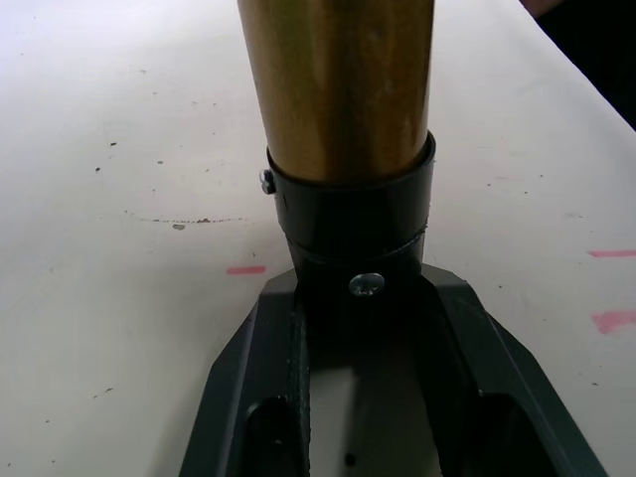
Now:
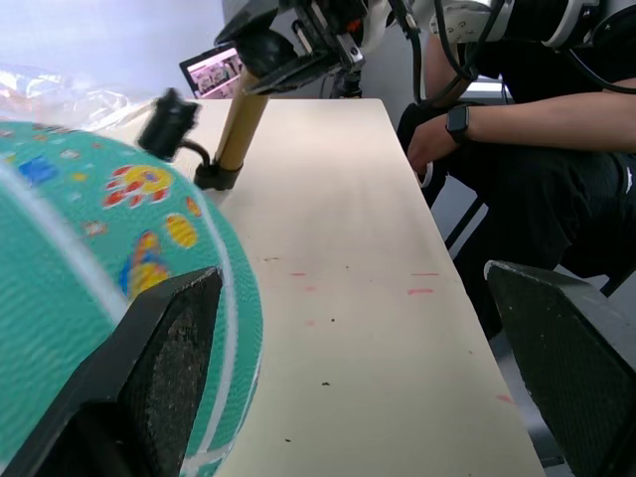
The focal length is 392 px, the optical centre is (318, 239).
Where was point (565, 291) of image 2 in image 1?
on the gripper
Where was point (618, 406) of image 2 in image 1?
on the gripper
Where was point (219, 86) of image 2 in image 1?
out of view
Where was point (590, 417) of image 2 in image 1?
on the gripper
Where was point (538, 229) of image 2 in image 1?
out of view
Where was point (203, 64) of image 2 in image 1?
out of view
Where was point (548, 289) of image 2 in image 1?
on the gripper
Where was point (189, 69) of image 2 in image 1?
out of view
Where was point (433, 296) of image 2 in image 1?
out of view
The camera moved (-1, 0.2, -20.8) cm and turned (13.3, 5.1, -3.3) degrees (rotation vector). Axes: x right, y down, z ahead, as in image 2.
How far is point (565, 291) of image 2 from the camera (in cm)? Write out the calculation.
Match in image 1: it moves with the camera, so can't triangulate
Estimated depth ≈ 7.3 cm
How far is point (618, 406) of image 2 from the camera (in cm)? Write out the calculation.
Match in image 1: it moves with the camera, so can't triangulate
Estimated depth ≈ 6.1 cm
